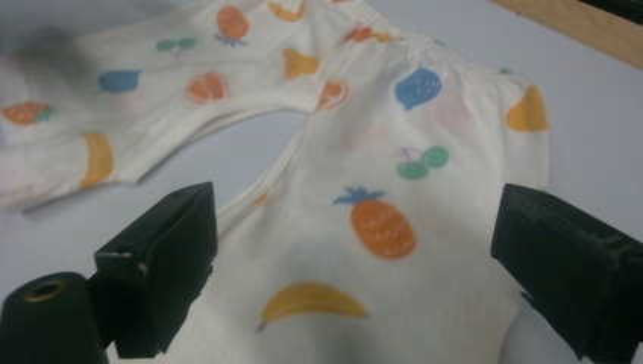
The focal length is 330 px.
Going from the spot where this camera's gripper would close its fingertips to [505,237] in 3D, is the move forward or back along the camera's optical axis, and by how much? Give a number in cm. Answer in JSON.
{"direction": "back", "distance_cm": 2.9}

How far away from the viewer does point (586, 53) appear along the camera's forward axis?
23.9 cm

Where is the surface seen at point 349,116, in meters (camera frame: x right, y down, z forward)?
(0.018, -0.041, 0.205)

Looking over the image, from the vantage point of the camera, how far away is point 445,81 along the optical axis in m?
0.221

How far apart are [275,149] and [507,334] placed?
0.147 m

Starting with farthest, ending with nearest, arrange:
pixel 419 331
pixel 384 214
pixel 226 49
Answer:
pixel 226 49
pixel 384 214
pixel 419 331

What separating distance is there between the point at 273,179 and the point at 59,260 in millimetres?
113

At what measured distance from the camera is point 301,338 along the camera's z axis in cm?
13.9

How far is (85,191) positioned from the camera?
18.3cm

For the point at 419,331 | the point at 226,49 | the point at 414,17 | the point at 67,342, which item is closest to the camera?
the point at 67,342

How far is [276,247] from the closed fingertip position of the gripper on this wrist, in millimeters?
63

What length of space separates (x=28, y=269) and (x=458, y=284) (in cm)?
20.6

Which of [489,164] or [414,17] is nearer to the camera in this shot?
[489,164]

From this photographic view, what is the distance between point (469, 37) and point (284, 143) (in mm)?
171

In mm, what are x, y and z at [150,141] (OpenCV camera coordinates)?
(-99, -23, 191)

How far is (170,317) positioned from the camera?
0.202 ft

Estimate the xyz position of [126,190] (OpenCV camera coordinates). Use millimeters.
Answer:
(-109, 5, 183)

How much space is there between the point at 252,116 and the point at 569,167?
18.9 centimetres

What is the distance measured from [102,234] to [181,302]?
5.24 inches

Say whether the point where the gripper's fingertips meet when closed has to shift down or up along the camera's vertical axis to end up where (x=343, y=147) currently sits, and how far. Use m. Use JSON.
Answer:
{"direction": "up", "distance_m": 0.026}

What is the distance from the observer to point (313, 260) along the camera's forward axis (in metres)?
0.157

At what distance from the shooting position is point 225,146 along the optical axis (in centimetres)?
19.9

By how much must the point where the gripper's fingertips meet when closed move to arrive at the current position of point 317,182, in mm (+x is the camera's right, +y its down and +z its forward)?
(-11, -6, 62)

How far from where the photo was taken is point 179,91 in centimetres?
21.0

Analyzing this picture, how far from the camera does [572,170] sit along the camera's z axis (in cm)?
18.3

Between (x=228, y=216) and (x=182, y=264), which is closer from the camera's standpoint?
(x=182, y=264)

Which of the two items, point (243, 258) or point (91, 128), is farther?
point (91, 128)
